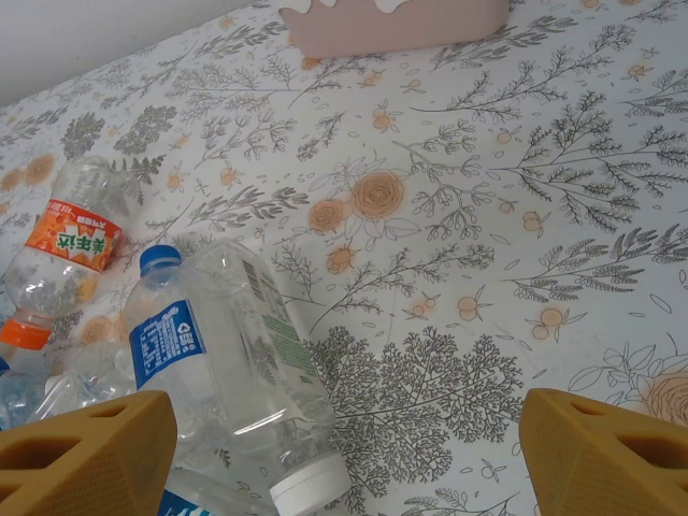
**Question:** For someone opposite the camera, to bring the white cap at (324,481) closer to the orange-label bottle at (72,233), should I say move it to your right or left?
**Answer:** Right.

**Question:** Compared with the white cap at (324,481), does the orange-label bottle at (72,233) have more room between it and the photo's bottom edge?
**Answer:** Yes.

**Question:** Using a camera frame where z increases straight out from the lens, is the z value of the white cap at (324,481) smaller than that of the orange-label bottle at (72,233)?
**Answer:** Yes.

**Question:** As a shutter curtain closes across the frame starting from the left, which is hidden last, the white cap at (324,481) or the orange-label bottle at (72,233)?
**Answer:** The white cap.

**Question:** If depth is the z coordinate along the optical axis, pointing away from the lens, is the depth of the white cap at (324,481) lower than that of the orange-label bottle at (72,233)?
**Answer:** Yes.

